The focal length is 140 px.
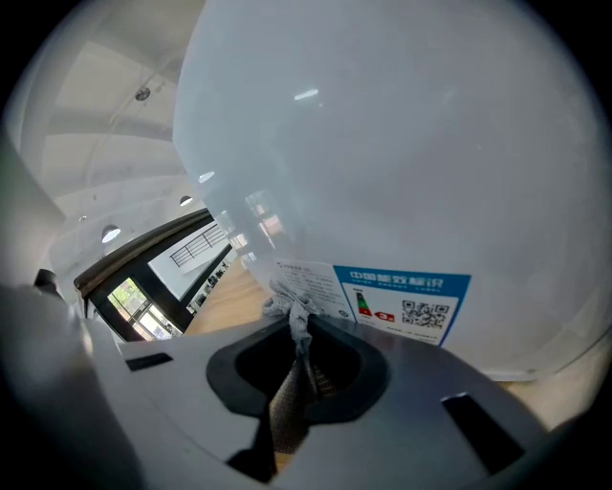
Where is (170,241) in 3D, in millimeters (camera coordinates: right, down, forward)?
(-469, -7, 401)

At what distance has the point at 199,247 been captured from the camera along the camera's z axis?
5.16 meters

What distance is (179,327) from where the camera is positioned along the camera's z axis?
1.045ft

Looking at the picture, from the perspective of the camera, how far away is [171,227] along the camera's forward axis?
41.2 centimetres

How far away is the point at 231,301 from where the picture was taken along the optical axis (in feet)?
0.97

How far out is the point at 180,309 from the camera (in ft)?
1.12

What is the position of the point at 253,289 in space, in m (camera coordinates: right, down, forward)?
(-0.113, 0.102, 0.303)

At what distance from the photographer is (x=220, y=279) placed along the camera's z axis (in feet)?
1.47

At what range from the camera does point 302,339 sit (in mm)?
90

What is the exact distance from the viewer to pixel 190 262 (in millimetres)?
5352

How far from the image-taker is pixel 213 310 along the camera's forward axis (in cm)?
29.4

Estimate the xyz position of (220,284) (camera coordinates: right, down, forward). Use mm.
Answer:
(-266, 130, 410)
